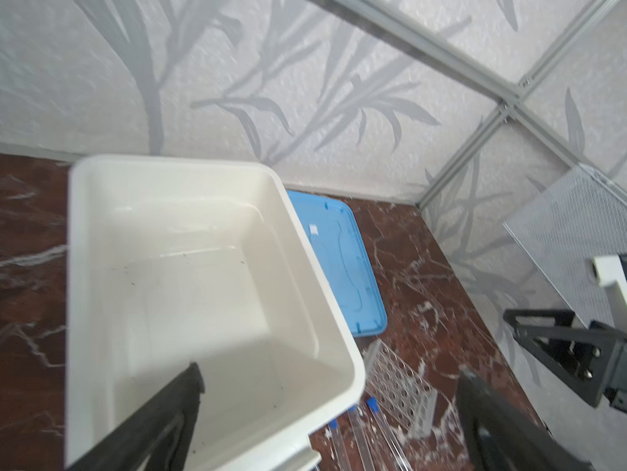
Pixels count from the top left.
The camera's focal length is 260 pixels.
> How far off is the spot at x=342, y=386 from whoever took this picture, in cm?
Approx. 27.4 cm
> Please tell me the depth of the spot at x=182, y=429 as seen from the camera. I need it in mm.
Approx. 87 mm
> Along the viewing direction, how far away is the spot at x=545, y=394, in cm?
Approx. 61.8 cm
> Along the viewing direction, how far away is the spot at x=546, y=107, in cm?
Approx. 62.4 cm
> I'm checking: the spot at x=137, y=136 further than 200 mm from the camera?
Yes
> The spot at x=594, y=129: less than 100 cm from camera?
Yes
